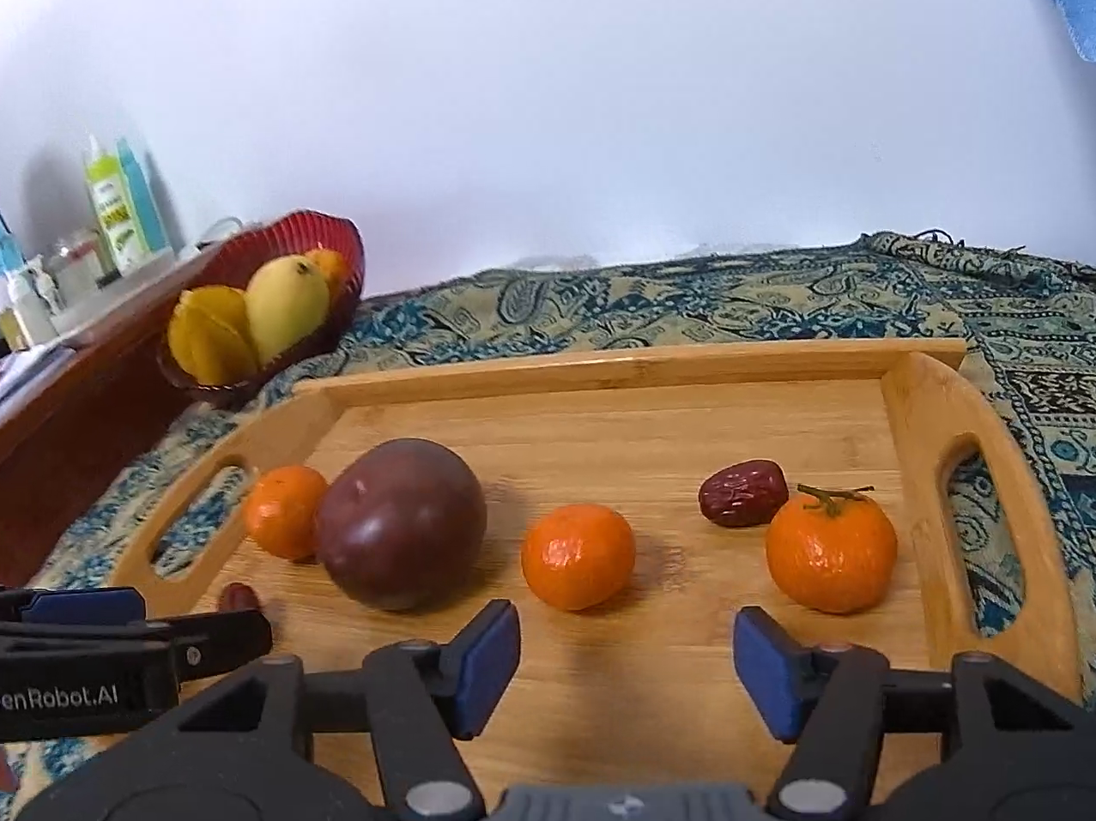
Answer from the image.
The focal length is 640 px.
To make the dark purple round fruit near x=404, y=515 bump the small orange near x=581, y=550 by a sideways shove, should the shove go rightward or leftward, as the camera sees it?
rightward
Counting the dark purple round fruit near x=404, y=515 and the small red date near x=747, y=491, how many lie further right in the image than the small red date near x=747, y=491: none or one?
none
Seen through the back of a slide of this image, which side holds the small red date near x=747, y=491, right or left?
left
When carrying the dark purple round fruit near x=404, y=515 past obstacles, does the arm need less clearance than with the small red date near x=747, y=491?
no
